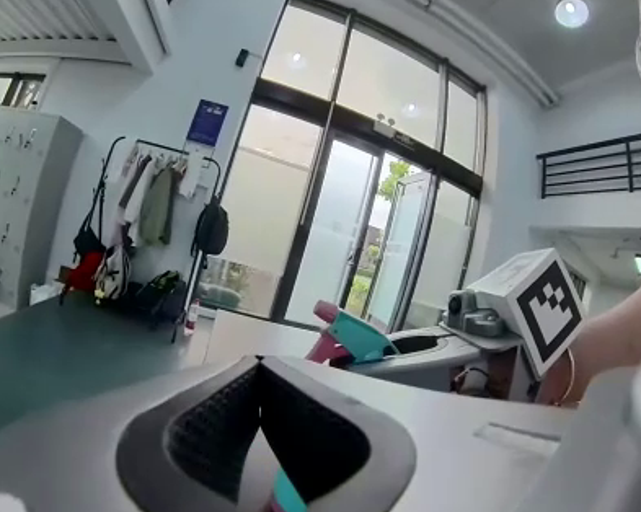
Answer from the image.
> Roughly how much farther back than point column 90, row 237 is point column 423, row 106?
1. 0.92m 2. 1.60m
2
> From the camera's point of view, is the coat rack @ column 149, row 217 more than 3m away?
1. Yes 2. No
2
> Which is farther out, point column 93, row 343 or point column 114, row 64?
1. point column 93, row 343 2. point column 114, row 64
2
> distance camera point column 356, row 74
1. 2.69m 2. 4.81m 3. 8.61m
1
